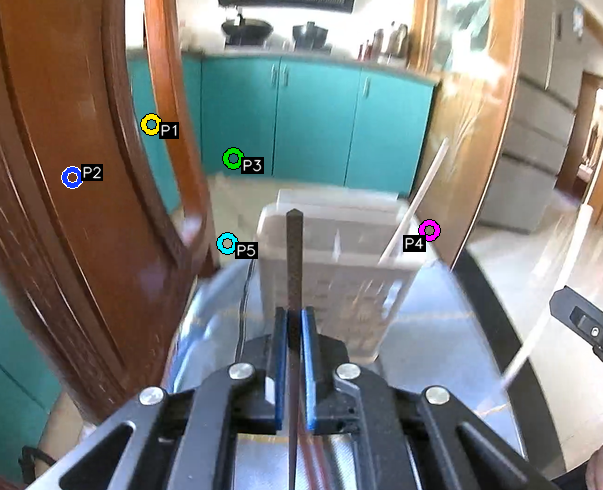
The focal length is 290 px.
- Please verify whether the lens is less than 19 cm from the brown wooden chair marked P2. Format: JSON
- {"value": true}
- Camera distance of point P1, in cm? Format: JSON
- {"value_cm": 89}
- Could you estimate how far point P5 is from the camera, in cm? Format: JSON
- {"value_cm": 118}
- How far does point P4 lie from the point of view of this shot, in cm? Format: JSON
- {"value_cm": 141}
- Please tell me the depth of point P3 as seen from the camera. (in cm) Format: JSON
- {"value_cm": 156}
